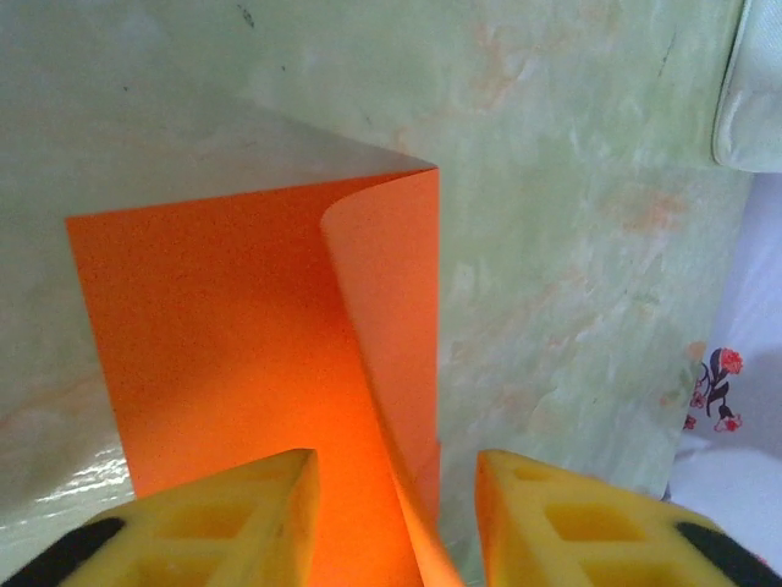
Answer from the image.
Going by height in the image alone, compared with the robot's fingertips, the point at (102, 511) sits lower.
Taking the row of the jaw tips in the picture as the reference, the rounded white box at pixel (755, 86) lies above it.
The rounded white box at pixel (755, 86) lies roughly 0.39 m from the fingertips.
